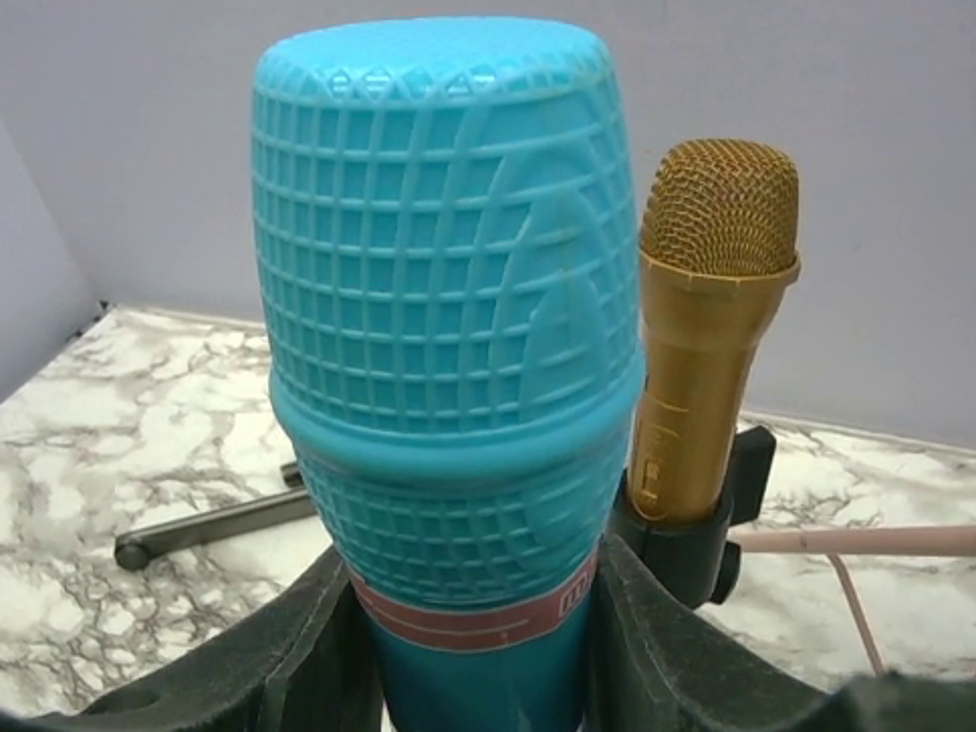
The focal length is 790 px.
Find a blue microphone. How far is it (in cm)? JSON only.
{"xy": [444, 196], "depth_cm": 7.1}
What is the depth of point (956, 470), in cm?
63.5
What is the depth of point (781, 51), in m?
0.509
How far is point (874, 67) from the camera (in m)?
0.497
